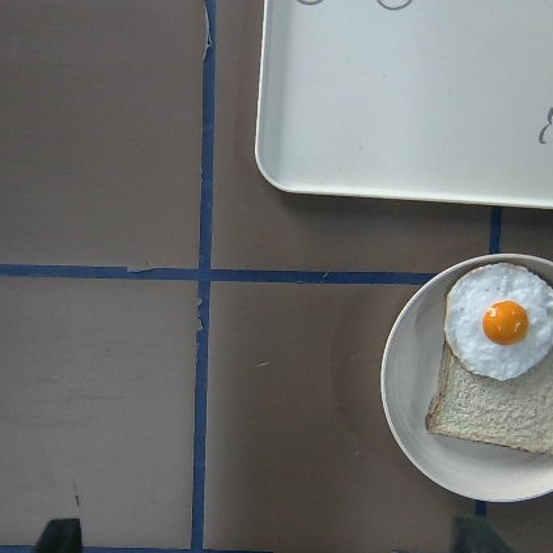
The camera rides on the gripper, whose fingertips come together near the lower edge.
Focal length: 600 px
What distance lies between the bread and the tips of the gripper?
[A] 408 millimeters [B] 2470 millimeters [C] 1355 millimeters [D] 743 millimeters
[A] 408 millimeters
